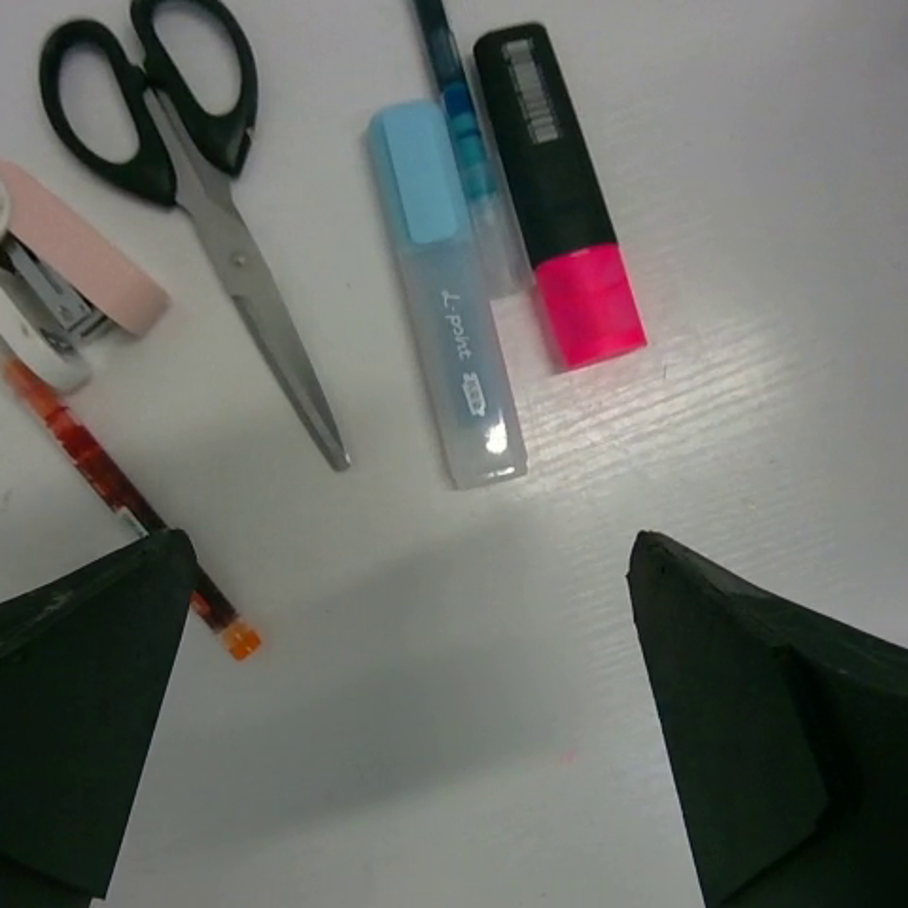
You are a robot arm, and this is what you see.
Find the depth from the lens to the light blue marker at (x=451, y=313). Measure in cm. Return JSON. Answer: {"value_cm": 21.7}
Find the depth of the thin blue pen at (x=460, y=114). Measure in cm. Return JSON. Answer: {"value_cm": 22.2}
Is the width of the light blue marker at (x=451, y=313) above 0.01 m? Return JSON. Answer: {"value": true}
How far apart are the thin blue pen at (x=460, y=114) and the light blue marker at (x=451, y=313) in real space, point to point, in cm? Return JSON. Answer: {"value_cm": 6.1}
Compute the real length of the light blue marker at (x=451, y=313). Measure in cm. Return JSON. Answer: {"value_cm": 11.5}
